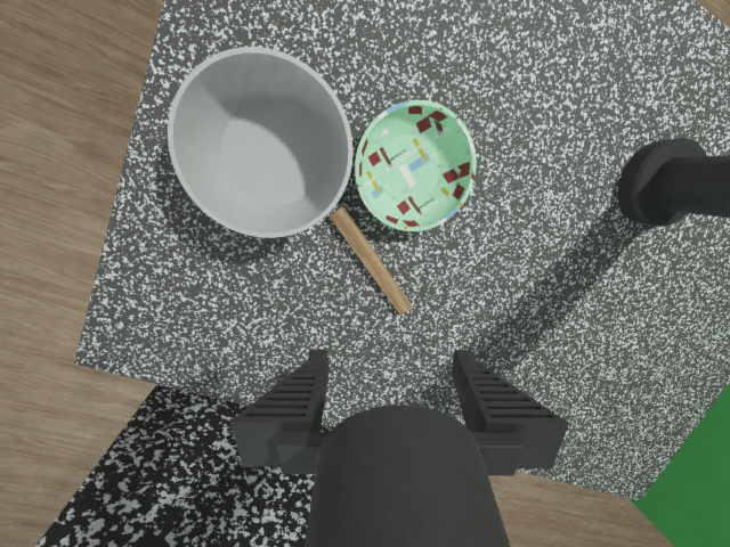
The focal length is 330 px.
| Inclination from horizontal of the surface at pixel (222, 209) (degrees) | 83° |
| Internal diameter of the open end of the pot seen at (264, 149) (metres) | 0.120 meters |
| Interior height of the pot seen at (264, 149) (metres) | 0.063 meters |
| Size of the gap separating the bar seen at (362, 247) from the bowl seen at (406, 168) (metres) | 0.022 meters |
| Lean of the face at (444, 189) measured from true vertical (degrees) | 53° |
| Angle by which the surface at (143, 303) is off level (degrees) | 0° |
